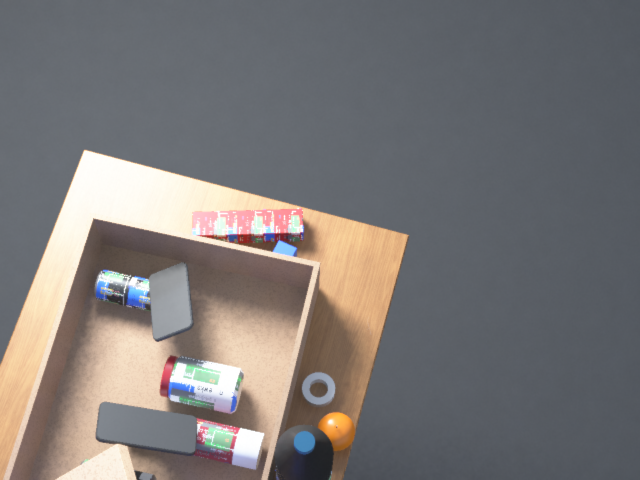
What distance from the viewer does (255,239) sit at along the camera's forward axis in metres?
2.25

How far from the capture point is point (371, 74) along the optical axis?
3.27 m

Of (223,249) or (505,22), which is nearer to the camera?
(223,249)

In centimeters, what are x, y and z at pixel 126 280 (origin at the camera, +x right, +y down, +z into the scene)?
(-33.1, 6.9, 217.5)

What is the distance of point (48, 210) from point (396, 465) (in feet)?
3.43

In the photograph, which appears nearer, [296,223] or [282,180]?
[296,223]

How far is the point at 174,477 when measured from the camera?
2101mm

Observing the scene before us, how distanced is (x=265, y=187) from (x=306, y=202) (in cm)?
10.9

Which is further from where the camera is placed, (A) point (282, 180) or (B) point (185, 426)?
(A) point (282, 180)

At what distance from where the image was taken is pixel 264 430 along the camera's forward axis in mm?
2133

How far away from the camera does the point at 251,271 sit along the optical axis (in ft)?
7.26

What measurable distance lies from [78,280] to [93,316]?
0.09 m

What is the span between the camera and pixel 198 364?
210.1 centimetres

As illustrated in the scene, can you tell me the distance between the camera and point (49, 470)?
2102 millimetres

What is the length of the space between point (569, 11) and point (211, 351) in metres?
1.64

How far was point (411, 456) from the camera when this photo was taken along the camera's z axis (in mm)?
2895

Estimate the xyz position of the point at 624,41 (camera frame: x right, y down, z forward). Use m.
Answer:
(0.794, -0.518, 3.318)
